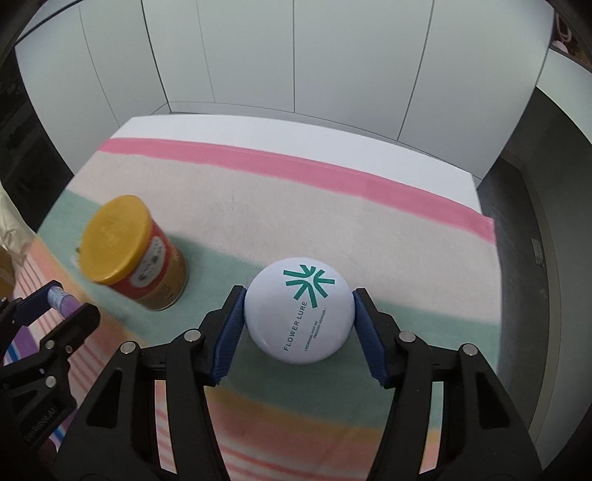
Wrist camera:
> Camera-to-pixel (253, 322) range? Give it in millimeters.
The camera sees pixel (253, 322) at a depth of 102 millimetres.
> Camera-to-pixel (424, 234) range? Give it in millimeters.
The camera sees pixel (424, 234) at a depth of 163 millimetres.
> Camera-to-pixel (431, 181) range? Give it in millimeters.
The camera sees pixel (431, 181) at a depth of 194 millimetres.
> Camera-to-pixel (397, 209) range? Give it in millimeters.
The camera sees pixel (397, 209) at a depth of 175 millimetres.
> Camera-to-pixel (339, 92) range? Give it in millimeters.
The camera sees pixel (339, 92) at a depth of 772 millimetres.
